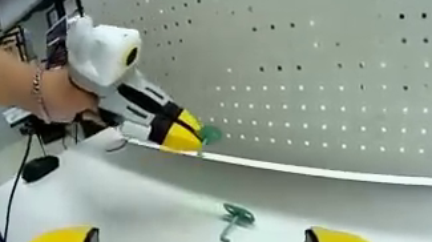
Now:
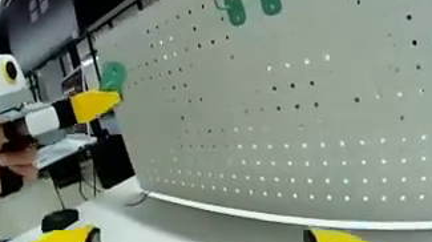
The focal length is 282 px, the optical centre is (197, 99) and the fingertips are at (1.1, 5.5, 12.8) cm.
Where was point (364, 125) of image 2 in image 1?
[345, 71]
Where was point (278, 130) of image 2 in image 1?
[256, 72]
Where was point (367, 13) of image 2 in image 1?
out of view
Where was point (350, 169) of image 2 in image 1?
[329, 115]
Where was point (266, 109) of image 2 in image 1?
[245, 51]
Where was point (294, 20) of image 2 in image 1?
out of view
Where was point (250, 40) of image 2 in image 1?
out of view
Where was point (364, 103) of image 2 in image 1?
[345, 48]
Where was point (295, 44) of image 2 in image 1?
out of view
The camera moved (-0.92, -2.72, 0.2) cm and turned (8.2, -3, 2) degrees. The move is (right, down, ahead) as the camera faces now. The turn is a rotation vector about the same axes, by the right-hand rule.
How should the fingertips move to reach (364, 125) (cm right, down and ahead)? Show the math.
Match in image 1: (345, 71)
Lens distortion: too large to triangulate
Estimated depth ≈ 28.2 cm
Right of the camera ≈ 19.3 cm
Down from the camera ≈ 3.0 cm
From the fingertips = (right, down, depth) - fingertips = (19.3, 3.0, 28.2) - (1.1, 5.5, 12.8) = (18.2, -2.5, 15.4) cm
Between the fingers? no
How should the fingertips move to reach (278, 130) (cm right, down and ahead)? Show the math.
Match in image 1: (256, 72)
Lens distortion: too large to triangulate
Estimated depth ≈ 36.1 cm
Right of the camera ≈ 10.8 cm
Down from the camera ≈ 4.1 cm
From the fingertips = (right, down, depth) - fingertips = (10.8, 4.1, 36.1) - (1.1, 5.5, 12.8) = (9.7, -1.4, 23.3) cm
Between the fingers? no
